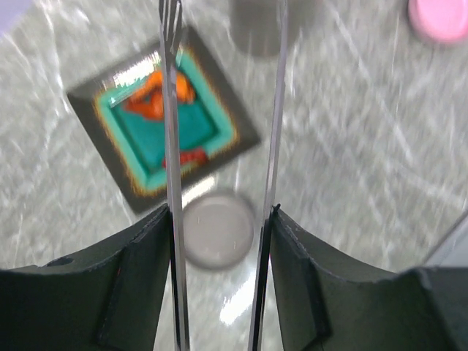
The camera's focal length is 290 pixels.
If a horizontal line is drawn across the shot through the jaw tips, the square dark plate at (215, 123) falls above it.
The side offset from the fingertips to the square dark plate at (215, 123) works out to 2 cm left.
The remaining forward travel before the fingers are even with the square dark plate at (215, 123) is 24 cm.
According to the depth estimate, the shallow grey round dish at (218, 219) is 41 cm from the camera.
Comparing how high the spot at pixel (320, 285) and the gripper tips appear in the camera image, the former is lower.
